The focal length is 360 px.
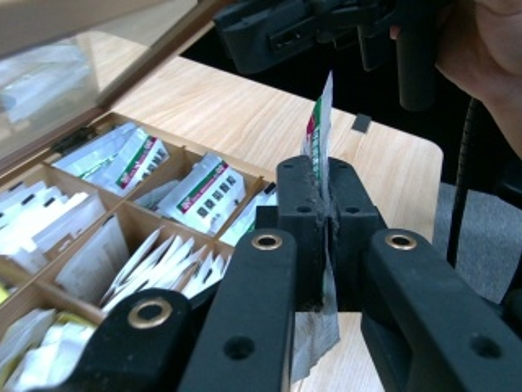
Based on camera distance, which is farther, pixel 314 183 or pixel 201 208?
pixel 201 208

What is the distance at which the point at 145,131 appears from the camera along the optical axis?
0.301 metres

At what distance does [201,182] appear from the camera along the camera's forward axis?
0.849 feet

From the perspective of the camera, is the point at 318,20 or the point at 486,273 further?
the point at 486,273

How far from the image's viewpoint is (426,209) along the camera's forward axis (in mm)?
373

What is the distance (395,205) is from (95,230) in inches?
11.37

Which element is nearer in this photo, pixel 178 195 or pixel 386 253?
pixel 386 253

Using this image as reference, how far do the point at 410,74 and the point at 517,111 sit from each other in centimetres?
7.4

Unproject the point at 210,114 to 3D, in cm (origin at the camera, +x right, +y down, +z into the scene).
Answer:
(-6.4, -10.5, 46.5)

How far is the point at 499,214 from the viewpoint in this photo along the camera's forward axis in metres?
1.241

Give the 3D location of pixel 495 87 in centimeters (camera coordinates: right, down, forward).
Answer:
(14.4, -6.7, 20.7)

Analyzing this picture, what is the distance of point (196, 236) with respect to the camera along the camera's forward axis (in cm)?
22.6

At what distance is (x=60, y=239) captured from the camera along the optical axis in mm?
228

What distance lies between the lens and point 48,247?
0.723ft

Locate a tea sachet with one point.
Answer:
(317, 133)

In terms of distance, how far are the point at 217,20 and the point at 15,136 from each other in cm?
15.2

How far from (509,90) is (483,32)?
0.164ft

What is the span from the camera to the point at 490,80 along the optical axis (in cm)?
20.6
